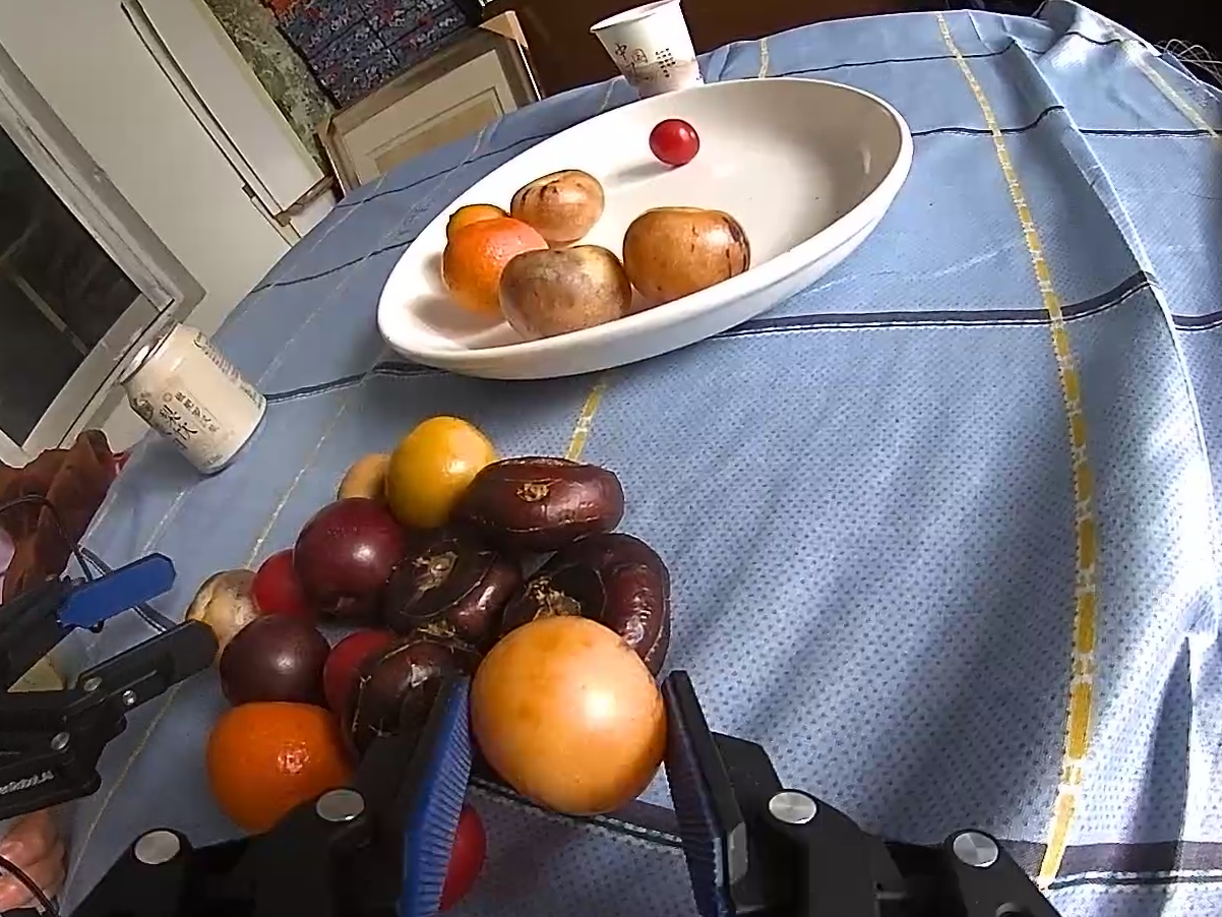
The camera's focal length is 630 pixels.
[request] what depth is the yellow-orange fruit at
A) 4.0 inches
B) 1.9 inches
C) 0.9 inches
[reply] A) 4.0 inches
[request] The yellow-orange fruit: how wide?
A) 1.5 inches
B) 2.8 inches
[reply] A) 1.5 inches
